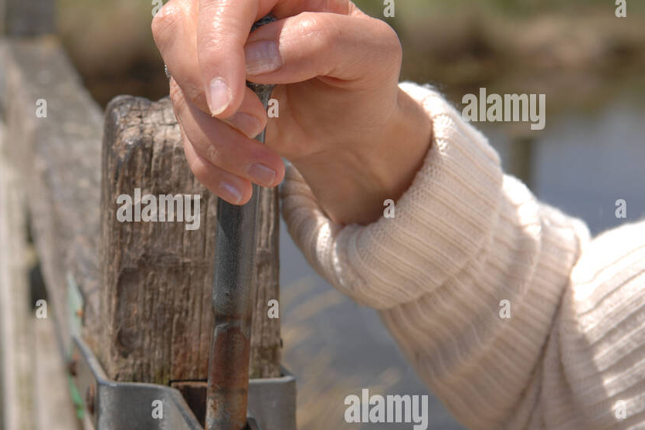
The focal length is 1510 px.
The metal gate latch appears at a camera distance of 60.6 cm.
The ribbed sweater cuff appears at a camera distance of 69.5 cm.
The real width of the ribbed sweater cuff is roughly 9.9 cm.
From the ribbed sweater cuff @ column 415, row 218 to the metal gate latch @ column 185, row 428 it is 16.5 cm.
